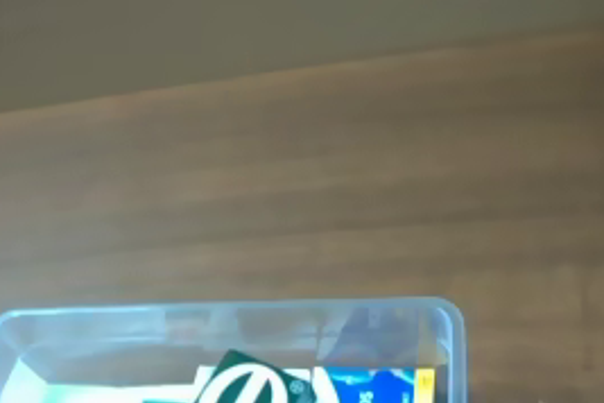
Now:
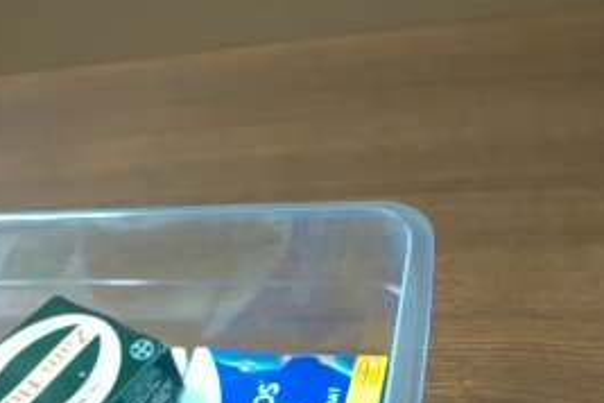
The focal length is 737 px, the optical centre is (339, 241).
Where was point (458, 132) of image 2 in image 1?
[463, 163]
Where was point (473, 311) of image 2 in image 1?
[482, 320]
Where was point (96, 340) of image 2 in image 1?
[267, 382]
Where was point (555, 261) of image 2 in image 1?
[535, 280]
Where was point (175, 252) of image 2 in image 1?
[302, 319]
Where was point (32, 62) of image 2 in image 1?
[106, 88]
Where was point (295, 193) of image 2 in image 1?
[349, 222]
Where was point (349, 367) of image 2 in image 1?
[412, 378]
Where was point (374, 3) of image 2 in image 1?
[387, 33]
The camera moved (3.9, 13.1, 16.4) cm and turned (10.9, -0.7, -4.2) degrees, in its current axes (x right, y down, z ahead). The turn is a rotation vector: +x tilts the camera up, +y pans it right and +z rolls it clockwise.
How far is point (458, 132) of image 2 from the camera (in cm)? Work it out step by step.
Match in image 1: (463, 163)
Lens distortion: small
Without the rotation = (463, 163) rotated by (-10.9, 0.7, 4.2) degrees = (472, 313)
Disparity in y = 313 - 132 = 181 px
Pixels from centre = 313 - 241 = 72 px
Depth = (focal length × move down - pixels from centre × move ahead) / disparity = (737 × 13.1 - 72 × 16.4) / 181 = (9654.7 - 1180.8) / 181 = 8473.9 / 181 = 46.8 cm
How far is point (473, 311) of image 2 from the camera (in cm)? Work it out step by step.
Match in image 1: (482, 320)
Lens distortion: small
Without the rotation = (482, 320) rotated by (-10.9, 0.7, 4.2) degrees = (486, 478)
Disparity in y = 478 - 311 = 167 px
Pixels from centre = 478 - 241 = 237 px
Depth = (focal length × move down - pixels from centre × move ahead) / disparity = (737 × 13.1 - 237 × 16.4) / 167 = (9654.7 - 3886.8) / 167 = 5767.9 / 167 = 34.5 cm
